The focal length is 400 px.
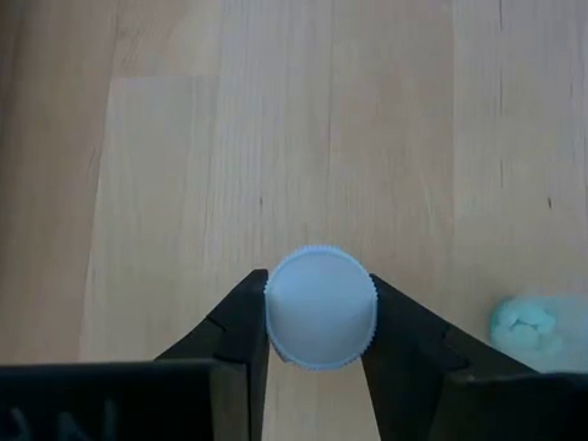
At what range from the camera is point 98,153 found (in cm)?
16.2

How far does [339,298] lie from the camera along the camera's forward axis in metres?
0.087

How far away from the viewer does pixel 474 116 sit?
5.94 inches

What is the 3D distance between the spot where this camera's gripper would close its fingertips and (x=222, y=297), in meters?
0.054

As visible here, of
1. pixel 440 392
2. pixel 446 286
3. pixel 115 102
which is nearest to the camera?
pixel 440 392

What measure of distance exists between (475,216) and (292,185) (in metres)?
0.068

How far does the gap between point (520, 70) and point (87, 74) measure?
0.175 m

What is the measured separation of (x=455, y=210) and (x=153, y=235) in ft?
0.378

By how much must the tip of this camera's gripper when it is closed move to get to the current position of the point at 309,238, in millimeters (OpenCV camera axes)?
(-2, -14, 40)

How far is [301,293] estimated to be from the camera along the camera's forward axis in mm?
87

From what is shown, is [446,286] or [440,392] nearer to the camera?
[440,392]

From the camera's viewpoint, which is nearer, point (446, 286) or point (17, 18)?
point (446, 286)

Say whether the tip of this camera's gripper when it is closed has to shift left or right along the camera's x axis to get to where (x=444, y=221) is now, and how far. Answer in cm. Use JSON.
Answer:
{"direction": "right", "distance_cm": 4.8}

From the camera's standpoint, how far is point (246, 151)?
15.7 centimetres

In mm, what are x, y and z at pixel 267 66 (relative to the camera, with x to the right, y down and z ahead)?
(-11, -62, 161)

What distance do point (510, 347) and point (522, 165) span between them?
65 millimetres

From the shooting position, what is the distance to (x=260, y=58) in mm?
162

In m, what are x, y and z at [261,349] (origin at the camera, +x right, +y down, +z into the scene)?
(-0.005, 0.021, 0.064)

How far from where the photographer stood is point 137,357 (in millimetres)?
149

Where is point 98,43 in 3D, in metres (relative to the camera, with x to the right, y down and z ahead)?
(-0.085, -0.077, 0.169)

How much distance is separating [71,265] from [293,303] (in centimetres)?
11.4

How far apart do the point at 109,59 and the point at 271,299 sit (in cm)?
14.0

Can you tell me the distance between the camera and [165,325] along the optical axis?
15.0 centimetres

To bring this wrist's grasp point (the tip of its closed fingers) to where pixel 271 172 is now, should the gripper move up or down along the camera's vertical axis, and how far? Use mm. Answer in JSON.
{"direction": "up", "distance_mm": 39}

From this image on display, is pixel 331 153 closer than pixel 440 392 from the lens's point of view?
No

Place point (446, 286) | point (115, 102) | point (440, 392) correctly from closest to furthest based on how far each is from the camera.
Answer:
point (440, 392), point (446, 286), point (115, 102)

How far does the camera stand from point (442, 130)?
0.151m
